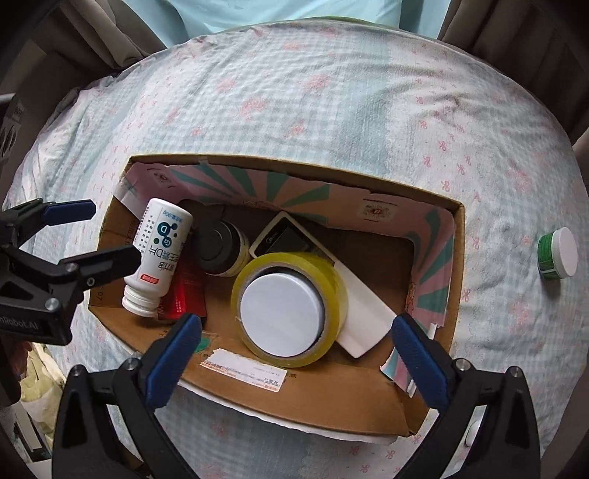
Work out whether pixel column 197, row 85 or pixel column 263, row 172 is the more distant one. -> Depth comparison of pixel column 197, row 85 and pixel column 263, row 172: the farther is pixel column 197, row 85.
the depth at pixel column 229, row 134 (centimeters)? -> The distance between the lens and pixel column 229, row 134 is 28.2 cm.
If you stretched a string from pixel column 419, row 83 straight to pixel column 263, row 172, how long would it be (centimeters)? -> Measured point to point, pixel column 419, row 83 and pixel column 263, row 172 are 33.1 cm apart.
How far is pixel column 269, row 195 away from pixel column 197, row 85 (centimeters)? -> Going straight from pixel column 269, row 195 to pixel column 197, row 85 covers 34.7 cm.
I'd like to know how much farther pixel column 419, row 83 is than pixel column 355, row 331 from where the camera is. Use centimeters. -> The distance from the camera to pixel column 419, row 83 exceeds that to pixel column 355, row 331 by 6.3 cm.
